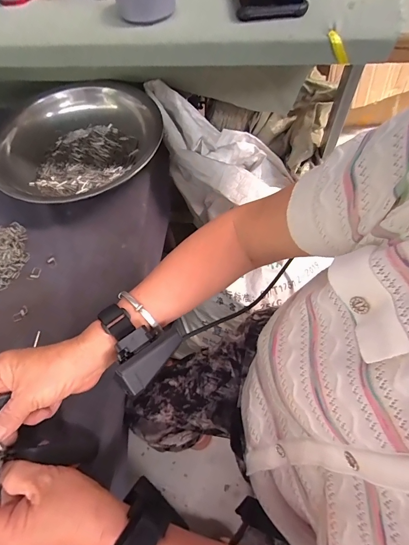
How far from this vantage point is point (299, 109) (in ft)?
2.22

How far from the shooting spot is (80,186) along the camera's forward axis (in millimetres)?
482

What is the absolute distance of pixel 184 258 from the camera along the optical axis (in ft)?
1.10

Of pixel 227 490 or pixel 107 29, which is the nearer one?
pixel 107 29

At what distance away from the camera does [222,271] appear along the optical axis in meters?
0.34

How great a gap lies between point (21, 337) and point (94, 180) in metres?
0.25

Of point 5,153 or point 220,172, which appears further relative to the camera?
point 220,172

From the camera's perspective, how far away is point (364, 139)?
0.24 m

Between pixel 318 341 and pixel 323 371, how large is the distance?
0.082 feet

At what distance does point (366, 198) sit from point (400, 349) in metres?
0.10

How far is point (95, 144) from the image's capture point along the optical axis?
530 millimetres

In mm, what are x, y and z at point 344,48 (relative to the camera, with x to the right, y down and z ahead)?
(148, -237, 334)

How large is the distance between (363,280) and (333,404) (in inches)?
3.54

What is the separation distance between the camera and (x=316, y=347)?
0.25 metres

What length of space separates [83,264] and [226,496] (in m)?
0.62

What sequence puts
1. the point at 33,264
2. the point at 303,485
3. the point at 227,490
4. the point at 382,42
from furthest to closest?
the point at 227,490 > the point at 33,264 > the point at 382,42 > the point at 303,485

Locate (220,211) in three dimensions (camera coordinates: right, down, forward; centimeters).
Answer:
(3.8, -14.2, 73.4)

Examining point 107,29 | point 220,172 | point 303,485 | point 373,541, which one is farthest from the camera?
point 220,172

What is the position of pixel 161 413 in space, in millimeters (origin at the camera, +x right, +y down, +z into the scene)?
(-54, 180, 399)

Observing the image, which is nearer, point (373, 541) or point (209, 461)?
point (373, 541)

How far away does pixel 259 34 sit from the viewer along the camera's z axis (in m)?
0.34

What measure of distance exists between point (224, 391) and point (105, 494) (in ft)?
0.66

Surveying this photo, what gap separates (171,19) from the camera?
0.36m
